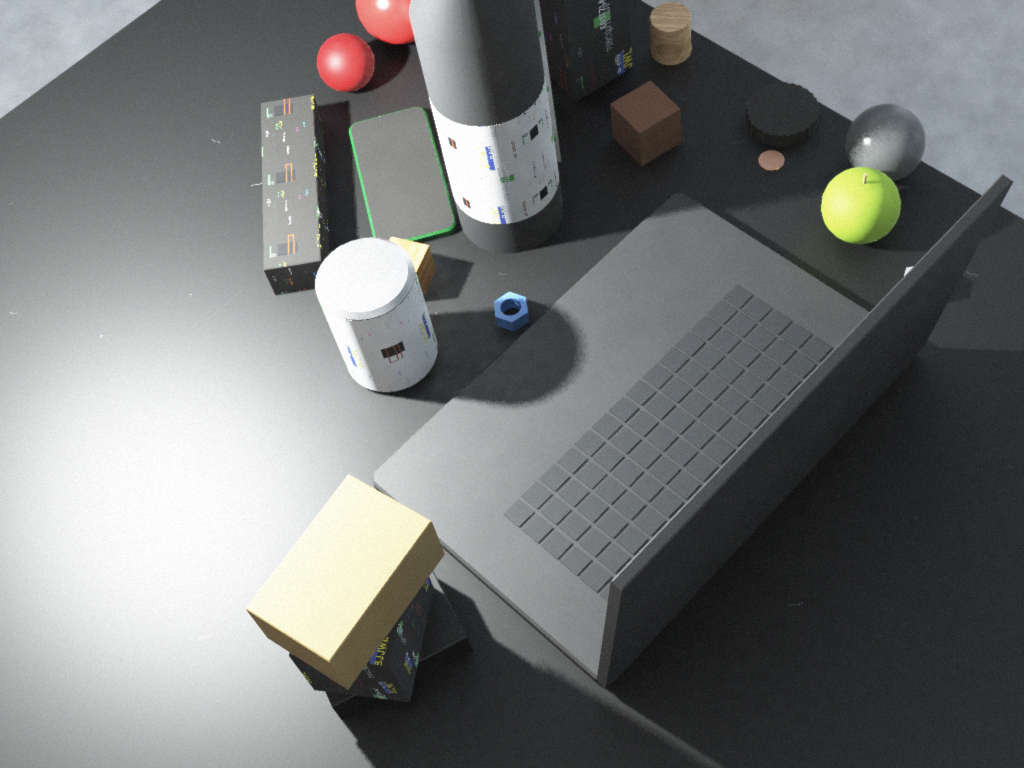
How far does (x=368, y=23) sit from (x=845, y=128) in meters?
0.43

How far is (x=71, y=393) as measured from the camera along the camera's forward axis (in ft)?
3.63

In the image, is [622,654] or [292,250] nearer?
[622,654]

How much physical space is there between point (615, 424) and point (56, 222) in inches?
21.47

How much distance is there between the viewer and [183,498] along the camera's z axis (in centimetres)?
104.3

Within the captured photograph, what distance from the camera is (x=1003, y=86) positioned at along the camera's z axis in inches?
83.20

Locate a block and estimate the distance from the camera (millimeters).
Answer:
(646, 123), 1127 millimeters

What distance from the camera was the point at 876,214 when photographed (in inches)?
41.19

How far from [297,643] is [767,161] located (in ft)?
1.92

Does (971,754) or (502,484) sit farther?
(502,484)

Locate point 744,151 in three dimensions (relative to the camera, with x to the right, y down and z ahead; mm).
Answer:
(197, -197, 1153)

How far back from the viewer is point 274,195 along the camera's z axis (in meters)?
1.14

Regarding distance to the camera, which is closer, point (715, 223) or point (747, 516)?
point (747, 516)

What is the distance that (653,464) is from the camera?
1.00m

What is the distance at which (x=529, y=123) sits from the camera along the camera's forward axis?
101.1 centimetres

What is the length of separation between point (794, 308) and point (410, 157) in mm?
362

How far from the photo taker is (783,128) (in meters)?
1.14

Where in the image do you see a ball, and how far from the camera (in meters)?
(886, 140), 1.069 meters

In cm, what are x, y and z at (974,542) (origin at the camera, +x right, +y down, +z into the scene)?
(32.2, 11.0, 94.7)
